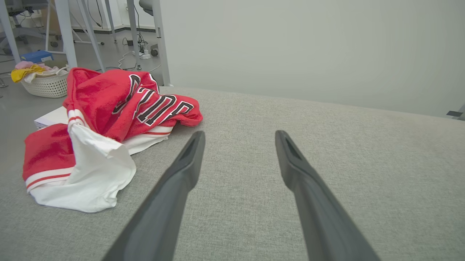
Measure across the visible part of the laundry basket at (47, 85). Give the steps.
True span ≈ 12.9 cm
Edge pixels: (44, 75), (51, 97)
Apparent span = √((51 - 44)² + (97 - 75)²) = 23 px
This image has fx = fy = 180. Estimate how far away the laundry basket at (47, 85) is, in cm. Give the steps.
Distance = focal length × true span / apparent span = 180 × 12.9 / 23 = 101.0 cm
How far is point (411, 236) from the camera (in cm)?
18.7
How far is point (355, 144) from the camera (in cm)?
30.3
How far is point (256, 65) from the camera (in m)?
0.65
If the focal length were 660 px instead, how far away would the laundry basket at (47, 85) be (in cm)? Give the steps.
Distance = focal length × true span / apparent span = 660 × 12.9 / 23 = 370.2 cm
